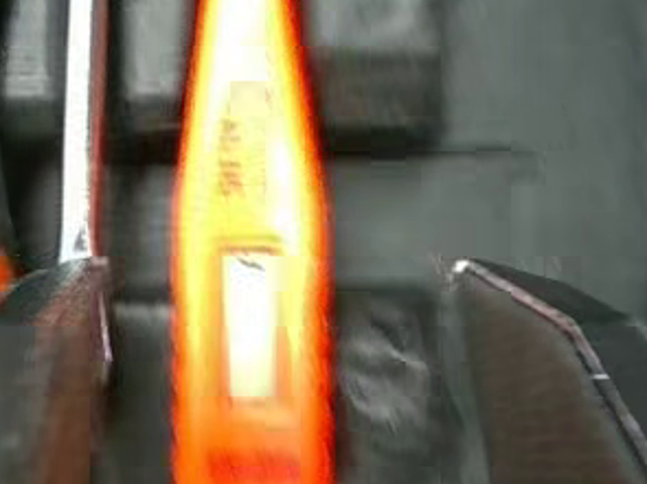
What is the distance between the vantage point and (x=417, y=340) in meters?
0.117

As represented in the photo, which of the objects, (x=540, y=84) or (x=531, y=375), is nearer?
(x=531, y=375)

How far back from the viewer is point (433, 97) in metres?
0.112

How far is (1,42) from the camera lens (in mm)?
105

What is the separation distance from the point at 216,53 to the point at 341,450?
5.3cm

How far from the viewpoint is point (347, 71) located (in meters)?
0.107

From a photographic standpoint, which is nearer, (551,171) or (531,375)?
(531,375)

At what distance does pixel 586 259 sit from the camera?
122 millimetres

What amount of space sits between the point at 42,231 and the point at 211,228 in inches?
0.99

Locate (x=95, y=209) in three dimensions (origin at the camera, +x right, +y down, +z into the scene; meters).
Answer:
(-0.029, -0.004, 0.107)

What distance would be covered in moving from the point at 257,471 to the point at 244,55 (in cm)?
4.9

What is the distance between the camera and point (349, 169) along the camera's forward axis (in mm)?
119

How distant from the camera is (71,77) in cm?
10.4

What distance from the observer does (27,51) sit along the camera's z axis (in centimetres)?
10.5

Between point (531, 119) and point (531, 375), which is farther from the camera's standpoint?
point (531, 119)

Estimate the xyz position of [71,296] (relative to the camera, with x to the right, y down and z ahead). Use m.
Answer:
(-0.028, 0.006, 0.093)

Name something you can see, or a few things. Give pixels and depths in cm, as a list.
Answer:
- orange tester screwdriver [244,290]: 9.9 cm

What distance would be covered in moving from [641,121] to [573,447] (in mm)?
65
